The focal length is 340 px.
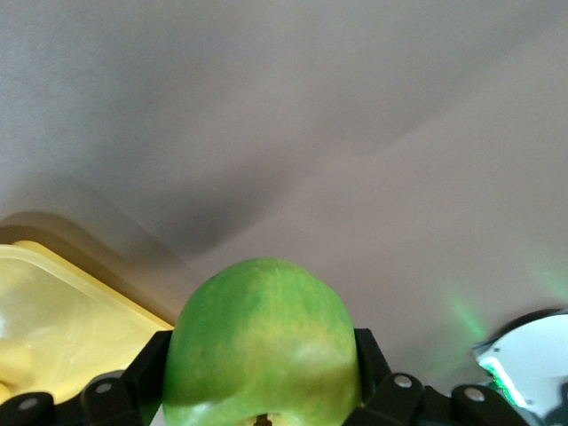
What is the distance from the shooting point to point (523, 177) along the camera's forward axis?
0.333 m

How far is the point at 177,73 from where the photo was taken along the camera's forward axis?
22.6 centimetres

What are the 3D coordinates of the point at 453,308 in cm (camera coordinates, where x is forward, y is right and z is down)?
(47.8, 23.5, 13.2)

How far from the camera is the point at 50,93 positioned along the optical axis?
0.223 meters

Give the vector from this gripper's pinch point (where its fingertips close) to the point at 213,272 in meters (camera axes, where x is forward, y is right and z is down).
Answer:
(0.194, -0.065, 0.001)

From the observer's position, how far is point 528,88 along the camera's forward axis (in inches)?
10.65

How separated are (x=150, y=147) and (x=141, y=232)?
0.088 meters

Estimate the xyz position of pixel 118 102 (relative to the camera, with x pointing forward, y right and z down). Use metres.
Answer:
(0.233, -0.115, -0.076)

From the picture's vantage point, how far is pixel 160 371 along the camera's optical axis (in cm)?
13.3

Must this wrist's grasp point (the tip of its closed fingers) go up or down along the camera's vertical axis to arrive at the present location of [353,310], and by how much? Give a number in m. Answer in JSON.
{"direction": "down", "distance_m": 0.065}

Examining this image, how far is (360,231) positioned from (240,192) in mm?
132

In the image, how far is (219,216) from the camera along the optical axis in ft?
1.017

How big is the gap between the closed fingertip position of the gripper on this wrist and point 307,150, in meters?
0.163

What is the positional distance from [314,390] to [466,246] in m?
0.346

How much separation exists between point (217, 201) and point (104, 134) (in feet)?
0.330

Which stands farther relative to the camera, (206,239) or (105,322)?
(105,322)

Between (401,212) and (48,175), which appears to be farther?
(401,212)

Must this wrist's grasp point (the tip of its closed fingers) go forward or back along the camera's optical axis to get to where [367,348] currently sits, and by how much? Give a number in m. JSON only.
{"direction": "back", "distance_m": 0.033}

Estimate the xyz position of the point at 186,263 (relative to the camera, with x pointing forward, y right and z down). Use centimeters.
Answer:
(34.3, -9.9, 4.9)

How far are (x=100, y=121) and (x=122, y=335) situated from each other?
0.275 m

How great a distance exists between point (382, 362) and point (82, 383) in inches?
19.99

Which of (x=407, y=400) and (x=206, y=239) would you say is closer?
(x=407, y=400)

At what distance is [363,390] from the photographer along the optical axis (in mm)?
128

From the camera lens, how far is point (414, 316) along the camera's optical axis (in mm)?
478

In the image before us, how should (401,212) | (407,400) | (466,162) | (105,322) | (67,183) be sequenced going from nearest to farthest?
(407,400) < (67,183) < (466,162) < (401,212) < (105,322)

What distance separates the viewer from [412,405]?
96 millimetres

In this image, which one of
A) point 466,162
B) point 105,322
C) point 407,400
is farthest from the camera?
point 105,322
